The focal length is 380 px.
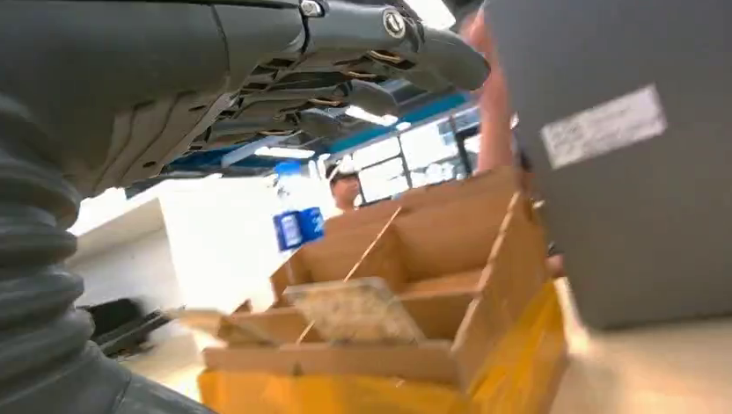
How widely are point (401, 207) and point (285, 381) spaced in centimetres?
16.3

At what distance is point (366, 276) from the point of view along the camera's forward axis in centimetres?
28.0

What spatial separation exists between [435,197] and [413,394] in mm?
169

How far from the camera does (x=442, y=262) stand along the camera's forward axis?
0.300 m

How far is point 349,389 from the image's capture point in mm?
177

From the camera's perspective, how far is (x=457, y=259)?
11.60 inches

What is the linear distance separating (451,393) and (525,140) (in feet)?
0.613

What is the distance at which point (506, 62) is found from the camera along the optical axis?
26.3 centimetres

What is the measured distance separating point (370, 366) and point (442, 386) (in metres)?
0.035

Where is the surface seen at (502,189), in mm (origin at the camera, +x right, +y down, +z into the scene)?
(97, -12, 271)

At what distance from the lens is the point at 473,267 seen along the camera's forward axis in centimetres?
28.9

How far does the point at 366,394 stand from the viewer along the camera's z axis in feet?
0.559

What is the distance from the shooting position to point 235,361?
0.763 feet

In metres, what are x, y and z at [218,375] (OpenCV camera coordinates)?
(-0.096, 0.110, 0.245)
